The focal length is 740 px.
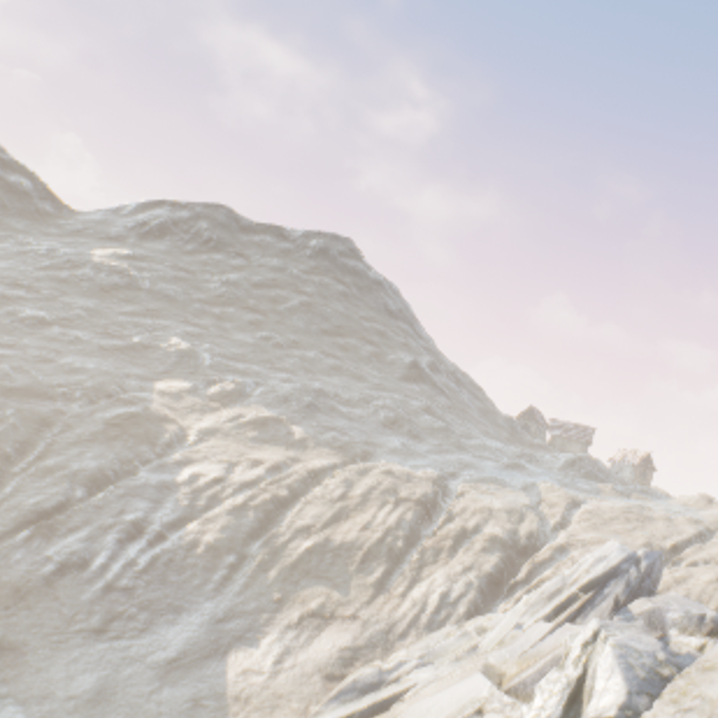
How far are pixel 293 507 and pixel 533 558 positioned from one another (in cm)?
1700

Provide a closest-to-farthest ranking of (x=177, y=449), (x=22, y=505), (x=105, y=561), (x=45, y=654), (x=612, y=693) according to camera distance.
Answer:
1. (x=612, y=693)
2. (x=45, y=654)
3. (x=105, y=561)
4. (x=22, y=505)
5. (x=177, y=449)

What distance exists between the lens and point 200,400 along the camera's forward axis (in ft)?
235

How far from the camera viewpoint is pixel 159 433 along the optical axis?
61433mm

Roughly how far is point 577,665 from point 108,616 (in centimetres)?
2462

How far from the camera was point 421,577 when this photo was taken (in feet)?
152

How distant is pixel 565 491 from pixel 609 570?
108 feet

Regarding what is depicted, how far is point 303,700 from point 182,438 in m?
30.2

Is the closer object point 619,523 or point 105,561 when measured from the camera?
point 105,561

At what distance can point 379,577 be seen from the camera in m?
46.3

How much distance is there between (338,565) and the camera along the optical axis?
155 feet

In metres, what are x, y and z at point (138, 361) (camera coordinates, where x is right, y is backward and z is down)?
(-20.92, -77.84, 0.02)

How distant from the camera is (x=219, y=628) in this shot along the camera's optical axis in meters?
41.4

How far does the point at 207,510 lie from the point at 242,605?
9.73 metres

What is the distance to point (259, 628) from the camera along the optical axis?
41753mm

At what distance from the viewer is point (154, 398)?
6832 centimetres

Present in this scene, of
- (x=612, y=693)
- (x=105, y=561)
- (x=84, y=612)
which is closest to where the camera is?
(x=612, y=693)

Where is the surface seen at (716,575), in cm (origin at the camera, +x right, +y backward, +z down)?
(2159, -4273, 1303)

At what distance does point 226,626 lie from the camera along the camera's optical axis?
4163 cm

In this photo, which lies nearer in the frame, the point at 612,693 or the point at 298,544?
the point at 612,693

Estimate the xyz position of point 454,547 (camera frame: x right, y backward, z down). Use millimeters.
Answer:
(6559, -49331, 12293)

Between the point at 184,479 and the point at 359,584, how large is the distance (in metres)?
15.6

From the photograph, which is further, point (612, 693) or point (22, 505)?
point (22, 505)
